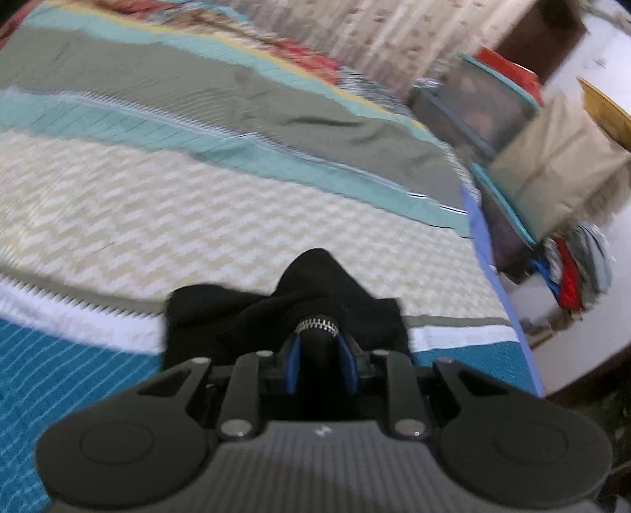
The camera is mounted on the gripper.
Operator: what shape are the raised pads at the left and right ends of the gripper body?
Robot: round, disc-like
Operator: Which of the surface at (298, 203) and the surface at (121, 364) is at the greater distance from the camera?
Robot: the surface at (298, 203)
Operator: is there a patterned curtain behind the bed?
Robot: yes, there is
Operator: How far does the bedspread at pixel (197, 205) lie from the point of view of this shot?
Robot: 38.6 centimetres
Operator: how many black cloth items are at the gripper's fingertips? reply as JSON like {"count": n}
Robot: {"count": 1}
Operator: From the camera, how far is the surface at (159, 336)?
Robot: 25.4 centimetres
